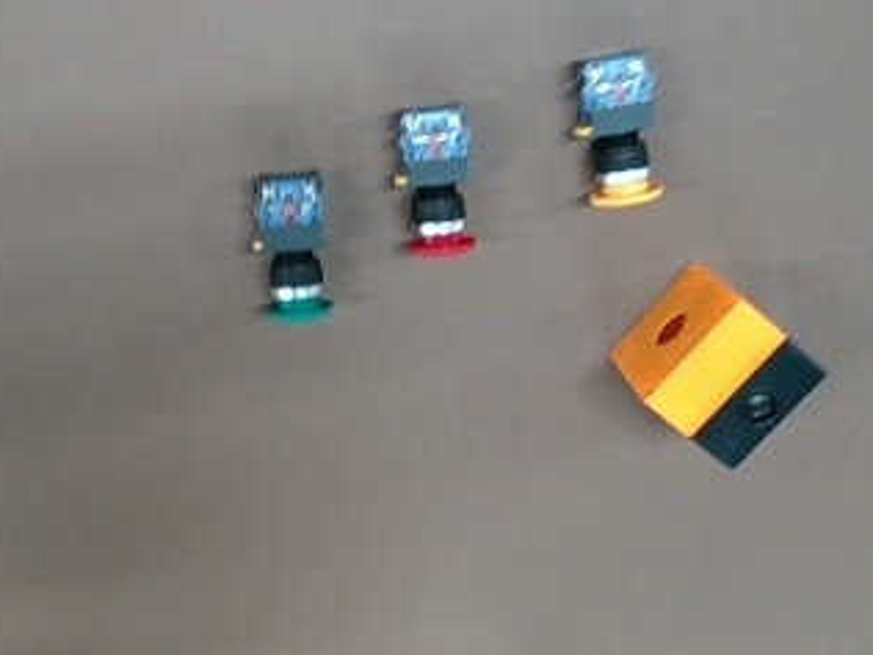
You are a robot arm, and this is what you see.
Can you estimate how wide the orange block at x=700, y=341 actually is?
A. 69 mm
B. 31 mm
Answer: A.
